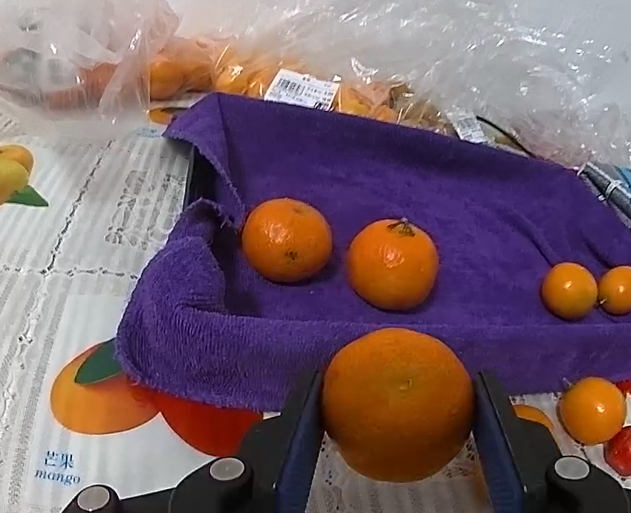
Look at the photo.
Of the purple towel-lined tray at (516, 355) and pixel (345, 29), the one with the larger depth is pixel (345, 29).
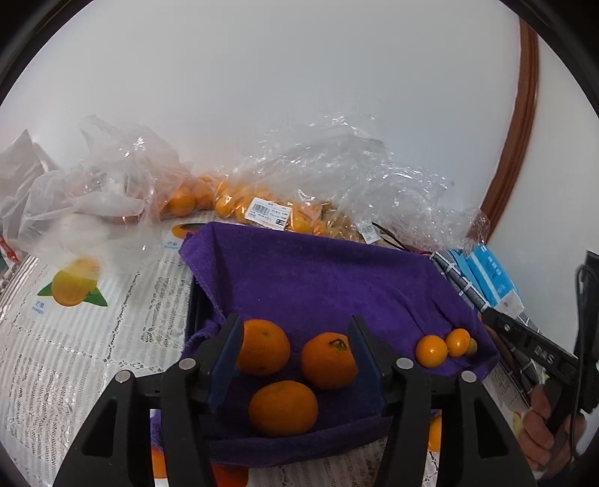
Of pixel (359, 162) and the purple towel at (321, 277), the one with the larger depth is pixel (359, 162).
